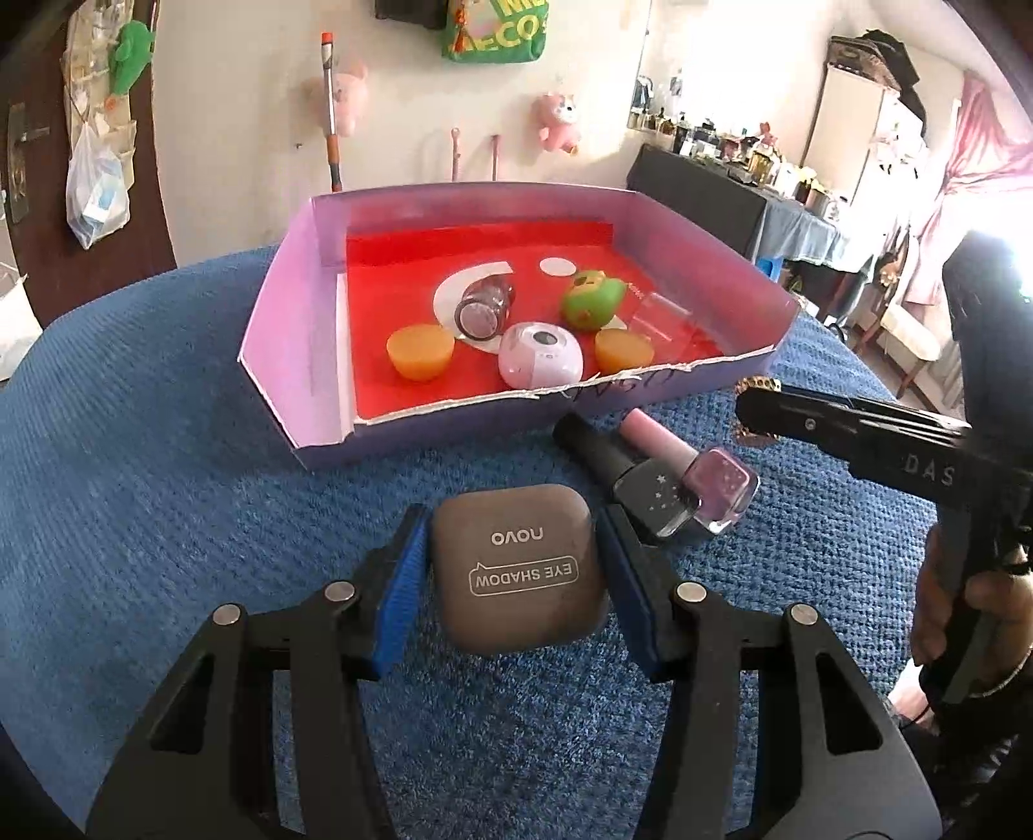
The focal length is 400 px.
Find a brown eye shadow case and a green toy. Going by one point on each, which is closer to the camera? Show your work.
Brown eye shadow case: pixel (520, 569), depth ≈ 9.8 cm
Green toy: pixel (591, 298), depth ≈ 25.0 cm
Depths: 9.8 < 25.0
Closer to the camera: brown eye shadow case
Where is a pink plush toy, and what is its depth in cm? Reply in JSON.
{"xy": [558, 121], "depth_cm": 109.9}
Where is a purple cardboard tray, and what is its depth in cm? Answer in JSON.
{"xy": [283, 322], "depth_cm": 17.4}
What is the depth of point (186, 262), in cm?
101.1
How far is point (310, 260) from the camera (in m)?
0.259
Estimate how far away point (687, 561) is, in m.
0.157
